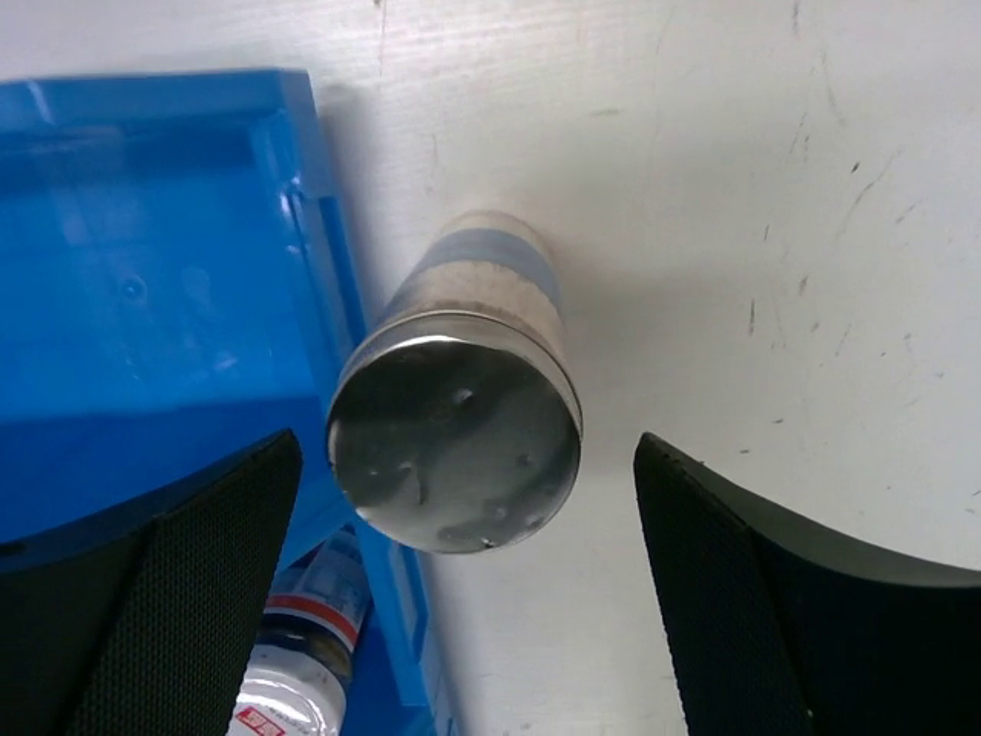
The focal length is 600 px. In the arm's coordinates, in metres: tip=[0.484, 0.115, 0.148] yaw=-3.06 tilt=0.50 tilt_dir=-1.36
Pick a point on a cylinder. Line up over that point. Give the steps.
Cylinder: pixel (454, 422)
Going straight down, the gripper lands at: (465, 443)
Offset right in the image ~ 0.000 m
Offset up in the image ~ 0.016 m
Image right, in the arm's axes = (cos(yaw), sin(yaw)) = (cos(-3.06), sin(-3.06)) = (-0.997, -0.082)
Image up, in the arm's axes = (-sin(yaw), cos(yaw)) = (0.082, -0.997)
Move = offset right * image right + offset up * image up = 0.000 * (-0.997, -0.082) + 0.016 * (0.082, -0.997) = (0.001, -0.016) m
Target = tip + move = (0.484, 0.115) + (0.001, -0.016) = (0.485, 0.099) m
Distance to move = sqrt(0.001**2 + (-0.016)**2) = 0.016 m
Lined up to begin with (within 0.02 m)? 0.016 < 0.02, so yes
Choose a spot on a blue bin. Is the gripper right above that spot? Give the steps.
Blue bin: pixel (181, 322)
Going straight down, the gripper lands at: (465, 443)
Offset right in the image ~ -0.149 m
Offset up in the image ~ -0.011 m (measured parallel to the ground, though from here the point appears above the landing spot)
Image right, in the arm's axes = (cos(yaw), sin(yaw)) = (cos(-3.06), sin(-3.06)) = (-0.997, -0.082)
Image up, in the arm's axes = (-sin(yaw), cos(yaw)) = (0.082, -0.997)
Move = offset right * image right + offset up * image up = -0.149 * (-0.997, -0.082) + (-0.011) * (0.082, -0.997) = (0.148, 0.023) m
Target = tip + move = (0.484, 0.115) + (0.148, 0.023) = (0.632, 0.138) m
Distance to move = sqrt(0.148**2 + 0.023**2) = 0.150 m
Lined up (within 0.02 m)? 0.150 >= 0.02, so no
